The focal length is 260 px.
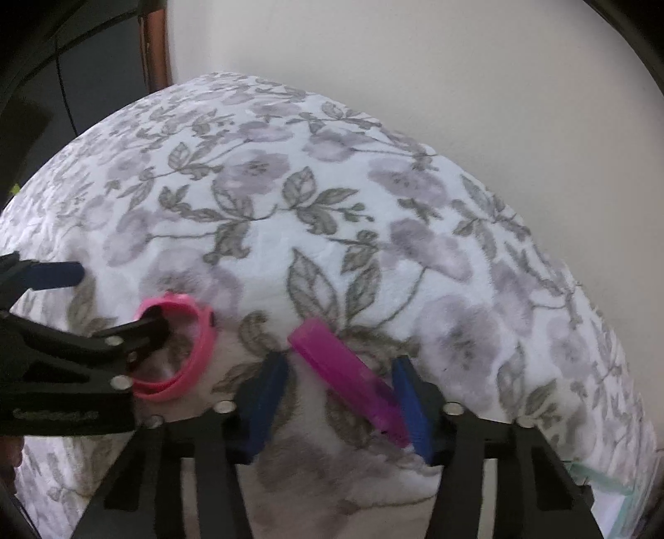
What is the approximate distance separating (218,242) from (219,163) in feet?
0.318

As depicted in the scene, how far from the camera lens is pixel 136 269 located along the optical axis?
0.133 metres

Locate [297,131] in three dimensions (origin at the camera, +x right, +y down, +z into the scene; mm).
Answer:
(-41, -170, 230)

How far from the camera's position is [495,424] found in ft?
0.211

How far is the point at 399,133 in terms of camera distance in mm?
257

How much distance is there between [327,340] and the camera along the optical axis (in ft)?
0.388

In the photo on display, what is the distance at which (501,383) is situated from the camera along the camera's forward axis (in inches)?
5.01

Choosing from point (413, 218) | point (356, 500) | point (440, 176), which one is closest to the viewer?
point (356, 500)

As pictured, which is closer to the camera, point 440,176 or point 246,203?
point 246,203

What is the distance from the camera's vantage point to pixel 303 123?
0.241 metres

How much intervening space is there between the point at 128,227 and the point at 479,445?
245 mm

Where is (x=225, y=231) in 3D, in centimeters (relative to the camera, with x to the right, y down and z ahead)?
(-7.4, -4.1, 15.5)

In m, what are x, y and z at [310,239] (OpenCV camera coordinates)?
(-0.017, -0.034, 0.159)

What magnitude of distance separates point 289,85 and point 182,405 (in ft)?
1.578

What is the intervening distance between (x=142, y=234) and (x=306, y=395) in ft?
0.532

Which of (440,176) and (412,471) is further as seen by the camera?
(440,176)

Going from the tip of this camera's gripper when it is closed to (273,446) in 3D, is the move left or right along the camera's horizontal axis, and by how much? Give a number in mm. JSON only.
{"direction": "left", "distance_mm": 31}

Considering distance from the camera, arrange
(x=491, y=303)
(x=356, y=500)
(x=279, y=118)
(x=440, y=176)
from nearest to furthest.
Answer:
(x=356, y=500), (x=491, y=303), (x=440, y=176), (x=279, y=118)

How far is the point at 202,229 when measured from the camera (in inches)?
6.07

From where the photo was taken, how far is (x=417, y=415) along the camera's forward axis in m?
0.077

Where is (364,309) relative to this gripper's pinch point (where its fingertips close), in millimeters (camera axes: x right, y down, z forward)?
(14, -27, 12)

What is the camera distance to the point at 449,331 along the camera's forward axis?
0.140m

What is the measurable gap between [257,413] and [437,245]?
0.519 feet

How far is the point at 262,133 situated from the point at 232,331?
0.696 ft

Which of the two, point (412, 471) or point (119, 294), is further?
point (119, 294)

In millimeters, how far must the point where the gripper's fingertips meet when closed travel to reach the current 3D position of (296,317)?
32

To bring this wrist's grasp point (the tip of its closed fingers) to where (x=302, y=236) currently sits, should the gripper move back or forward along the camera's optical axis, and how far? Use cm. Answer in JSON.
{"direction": "forward", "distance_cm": 3.1}
